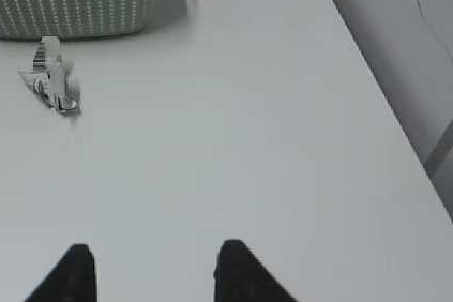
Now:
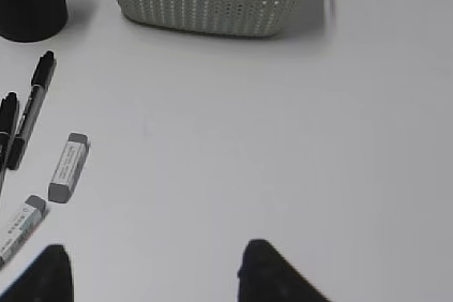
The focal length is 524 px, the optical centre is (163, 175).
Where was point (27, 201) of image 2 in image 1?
out of view
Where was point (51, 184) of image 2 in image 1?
out of view
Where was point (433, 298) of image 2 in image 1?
[322, 252]
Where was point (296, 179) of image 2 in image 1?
[182, 166]
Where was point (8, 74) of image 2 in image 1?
out of view
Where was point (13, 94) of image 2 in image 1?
out of view
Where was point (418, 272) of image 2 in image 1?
[306, 231]
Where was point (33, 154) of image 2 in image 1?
out of view
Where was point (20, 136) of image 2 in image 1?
out of view
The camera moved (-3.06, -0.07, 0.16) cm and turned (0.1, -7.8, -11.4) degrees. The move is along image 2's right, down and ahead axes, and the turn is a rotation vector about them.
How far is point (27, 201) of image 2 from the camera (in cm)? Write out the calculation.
In image 1: out of view, so can't triangulate
Estimated depth ≈ 38.0 cm
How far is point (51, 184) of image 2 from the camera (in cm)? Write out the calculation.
In image 1: out of view, so can't triangulate
Estimated depth ≈ 38.8 cm
